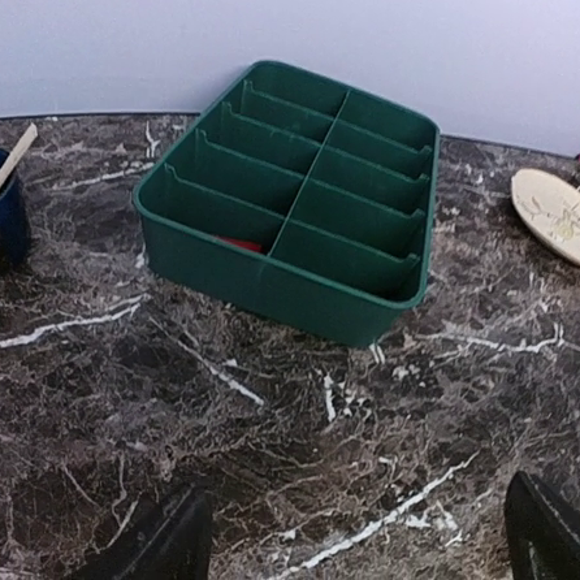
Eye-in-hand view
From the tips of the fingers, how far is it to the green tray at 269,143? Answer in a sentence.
The distance from the fingertips to the green tray at 269,143 is 0.41 m.
